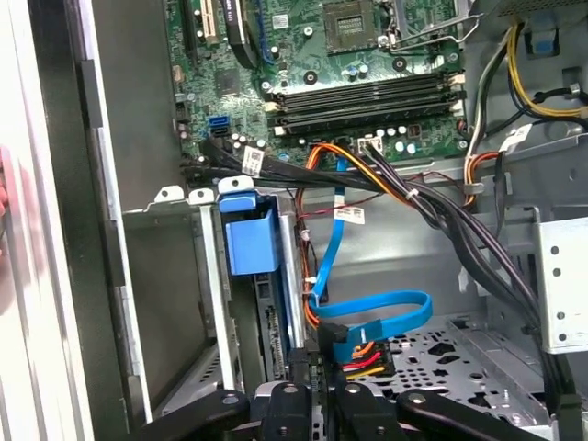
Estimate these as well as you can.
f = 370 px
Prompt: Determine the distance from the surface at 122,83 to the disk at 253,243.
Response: 0.132 m

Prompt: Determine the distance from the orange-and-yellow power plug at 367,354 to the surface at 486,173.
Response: 0.173 m

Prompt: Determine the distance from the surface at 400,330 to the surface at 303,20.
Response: 0.262 m

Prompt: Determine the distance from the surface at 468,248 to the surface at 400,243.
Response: 0.116 m

